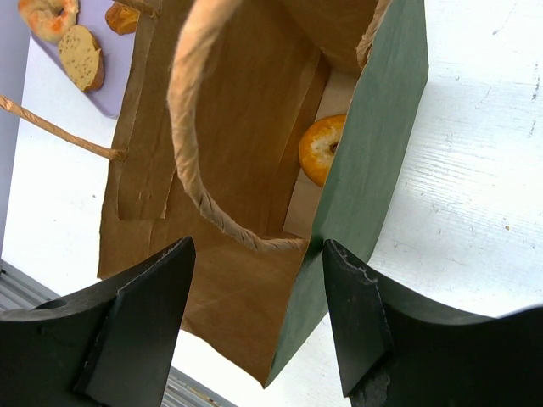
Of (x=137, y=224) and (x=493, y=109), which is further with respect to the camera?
(x=493, y=109)

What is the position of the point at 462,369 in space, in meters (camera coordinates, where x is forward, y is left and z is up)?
(0.049, -0.029, -0.024)

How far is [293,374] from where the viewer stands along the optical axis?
1.405 ft

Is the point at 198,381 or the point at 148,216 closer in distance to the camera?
the point at 148,216

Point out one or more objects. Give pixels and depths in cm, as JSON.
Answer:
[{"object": "bag", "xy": [233, 127], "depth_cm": 24.3}]

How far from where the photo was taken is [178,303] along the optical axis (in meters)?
0.13

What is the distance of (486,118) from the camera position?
33.0 cm

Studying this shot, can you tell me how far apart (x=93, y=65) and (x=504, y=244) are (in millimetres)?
615

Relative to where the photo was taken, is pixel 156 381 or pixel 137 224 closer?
pixel 156 381

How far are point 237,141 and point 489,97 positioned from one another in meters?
0.26

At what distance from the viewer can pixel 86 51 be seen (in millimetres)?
533

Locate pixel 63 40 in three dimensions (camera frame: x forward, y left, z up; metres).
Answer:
(0.555, 0.352, 0.285)

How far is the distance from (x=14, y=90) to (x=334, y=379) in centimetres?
79.1

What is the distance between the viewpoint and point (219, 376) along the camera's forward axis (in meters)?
0.48

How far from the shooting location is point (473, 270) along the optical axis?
1.112 ft

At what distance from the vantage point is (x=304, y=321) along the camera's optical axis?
0.18m

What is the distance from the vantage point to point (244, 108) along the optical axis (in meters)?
0.25

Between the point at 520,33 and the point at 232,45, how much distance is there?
0.959 ft
